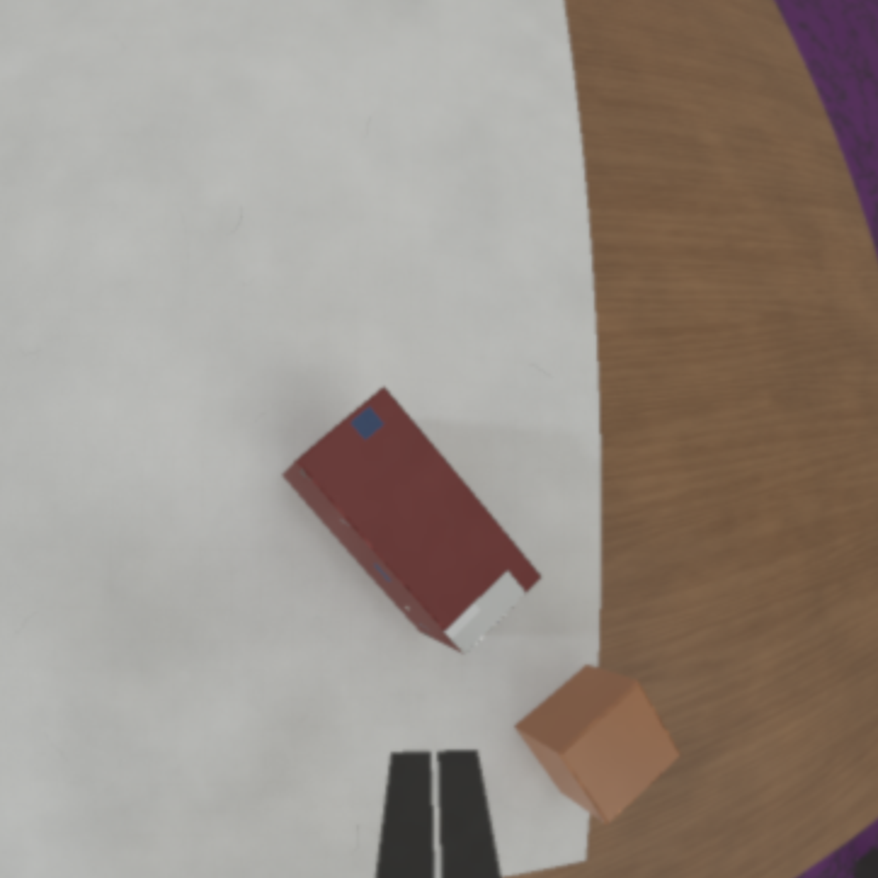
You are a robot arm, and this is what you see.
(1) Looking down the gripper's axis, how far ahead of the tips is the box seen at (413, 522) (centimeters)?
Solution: about 9.2 cm
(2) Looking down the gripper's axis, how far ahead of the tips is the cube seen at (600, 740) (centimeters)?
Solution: about 7.8 cm
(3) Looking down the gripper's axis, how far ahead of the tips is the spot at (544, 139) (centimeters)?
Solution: about 24.1 cm
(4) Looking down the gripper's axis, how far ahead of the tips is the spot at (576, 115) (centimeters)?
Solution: about 25.6 cm
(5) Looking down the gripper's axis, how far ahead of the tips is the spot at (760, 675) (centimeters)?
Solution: about 14.1 cm
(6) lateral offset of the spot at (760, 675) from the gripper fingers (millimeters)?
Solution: 166 mm right
